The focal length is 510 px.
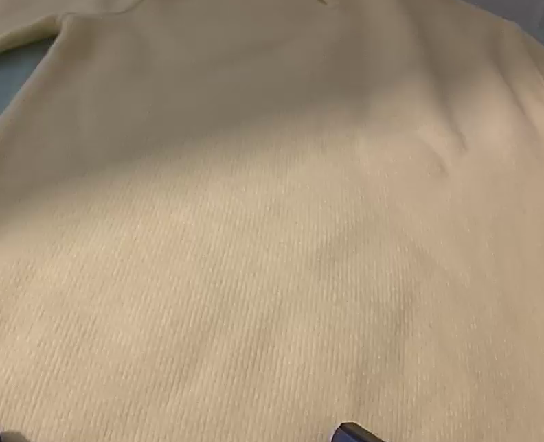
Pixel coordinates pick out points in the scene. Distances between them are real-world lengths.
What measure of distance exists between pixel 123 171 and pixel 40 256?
0.171 feet

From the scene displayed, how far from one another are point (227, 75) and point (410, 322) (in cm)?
15.7

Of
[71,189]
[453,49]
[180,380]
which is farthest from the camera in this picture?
[453,49]

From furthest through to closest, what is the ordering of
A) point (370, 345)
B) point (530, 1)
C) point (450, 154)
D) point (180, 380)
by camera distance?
point (530, 1), point (450, 154), point (370, 345), point (180, 380)

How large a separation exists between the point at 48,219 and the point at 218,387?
0.091 metres

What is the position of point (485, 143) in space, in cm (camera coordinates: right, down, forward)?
(12.0, -4.6, 26.7)

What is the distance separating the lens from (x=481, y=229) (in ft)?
0.720

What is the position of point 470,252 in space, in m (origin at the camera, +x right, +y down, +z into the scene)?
(0.085, 0.010, 0.208)

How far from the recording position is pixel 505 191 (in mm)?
242

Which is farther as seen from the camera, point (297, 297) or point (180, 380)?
point (297, 297)

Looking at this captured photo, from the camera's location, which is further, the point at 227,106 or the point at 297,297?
the point at 227,106

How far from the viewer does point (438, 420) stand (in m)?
0.154

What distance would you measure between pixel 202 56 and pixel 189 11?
59 millimetres

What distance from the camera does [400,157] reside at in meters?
0.240

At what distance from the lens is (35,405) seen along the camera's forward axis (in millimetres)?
133

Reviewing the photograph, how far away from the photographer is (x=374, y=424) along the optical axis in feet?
0.490

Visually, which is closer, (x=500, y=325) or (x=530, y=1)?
(x=500, y=325)

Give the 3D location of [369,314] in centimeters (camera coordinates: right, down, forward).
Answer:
(3.5, 3.2, 17.7)

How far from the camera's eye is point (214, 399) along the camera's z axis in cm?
14.6

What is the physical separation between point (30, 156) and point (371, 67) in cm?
19.8

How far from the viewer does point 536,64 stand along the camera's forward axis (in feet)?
1.201

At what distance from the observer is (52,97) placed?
23.0cm

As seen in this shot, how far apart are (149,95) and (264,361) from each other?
146 millimetres
